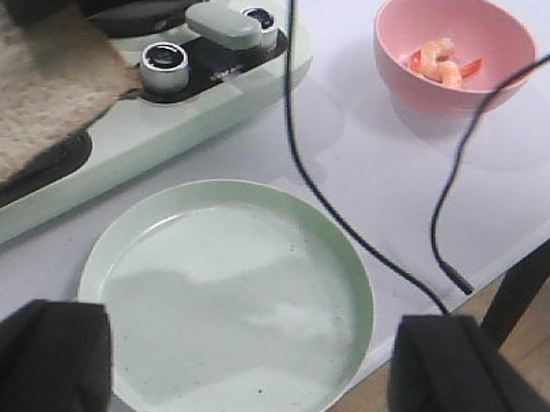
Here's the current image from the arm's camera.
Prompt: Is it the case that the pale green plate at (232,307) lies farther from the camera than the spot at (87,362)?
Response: yes

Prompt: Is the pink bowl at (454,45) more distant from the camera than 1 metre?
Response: no

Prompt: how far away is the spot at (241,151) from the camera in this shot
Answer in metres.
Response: about 0.524 metres

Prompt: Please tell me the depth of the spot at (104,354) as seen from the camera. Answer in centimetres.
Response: about 10.6 centimetres

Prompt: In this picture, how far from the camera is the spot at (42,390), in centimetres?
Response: about 8.8 centimetres

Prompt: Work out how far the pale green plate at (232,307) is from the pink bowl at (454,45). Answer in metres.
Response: about 0.334 metres

